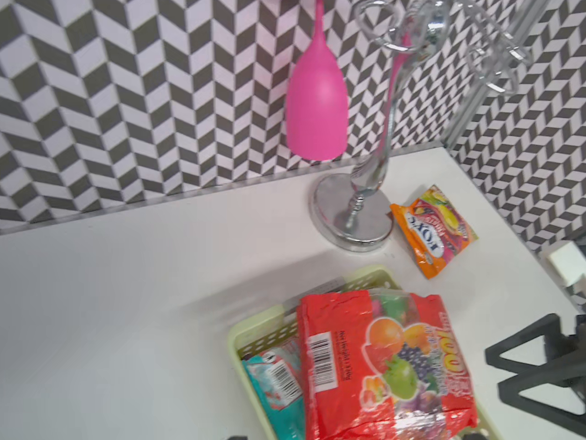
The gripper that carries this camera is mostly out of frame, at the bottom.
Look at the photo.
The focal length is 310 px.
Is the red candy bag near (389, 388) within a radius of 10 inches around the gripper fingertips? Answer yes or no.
Yes
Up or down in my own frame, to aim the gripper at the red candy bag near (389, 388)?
Down
